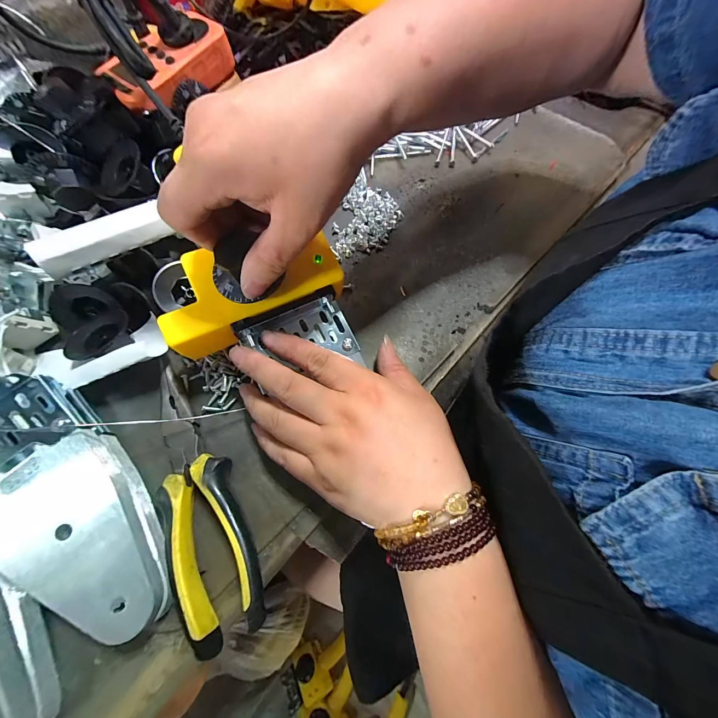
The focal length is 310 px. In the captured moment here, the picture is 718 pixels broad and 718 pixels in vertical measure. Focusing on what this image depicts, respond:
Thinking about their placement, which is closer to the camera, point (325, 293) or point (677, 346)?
point (677, 346)

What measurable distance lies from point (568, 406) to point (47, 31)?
655mm

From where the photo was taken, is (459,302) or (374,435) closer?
(374,435)

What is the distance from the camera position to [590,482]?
13.5 cm

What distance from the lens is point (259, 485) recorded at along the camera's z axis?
21.6 cm

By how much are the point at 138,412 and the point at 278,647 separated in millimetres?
406

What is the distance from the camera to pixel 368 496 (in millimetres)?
176

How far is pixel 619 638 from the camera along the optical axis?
0.119m

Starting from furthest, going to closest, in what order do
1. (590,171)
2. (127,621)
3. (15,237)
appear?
(590,171)
(15,237)
(127,621)

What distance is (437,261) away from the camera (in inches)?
11.19

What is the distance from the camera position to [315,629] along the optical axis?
760mm

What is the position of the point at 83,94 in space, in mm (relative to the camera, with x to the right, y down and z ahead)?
(-249, -238, 277)

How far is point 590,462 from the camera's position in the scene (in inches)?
5.44

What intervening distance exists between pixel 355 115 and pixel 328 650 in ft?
3.271

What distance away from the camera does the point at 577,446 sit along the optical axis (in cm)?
14.6

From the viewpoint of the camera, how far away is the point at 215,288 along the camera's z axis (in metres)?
0.206

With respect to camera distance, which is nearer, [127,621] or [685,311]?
[685,311]

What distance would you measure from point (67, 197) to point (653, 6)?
0.419 m

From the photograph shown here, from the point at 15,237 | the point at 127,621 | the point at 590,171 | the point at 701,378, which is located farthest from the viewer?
the point at 590,171

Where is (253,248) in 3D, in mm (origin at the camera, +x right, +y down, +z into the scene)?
(-59, -62, 171)

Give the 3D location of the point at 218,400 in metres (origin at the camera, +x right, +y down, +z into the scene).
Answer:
(-0.107, 0.032, 0.233)

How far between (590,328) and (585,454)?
6.6 cm

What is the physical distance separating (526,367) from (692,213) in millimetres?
100
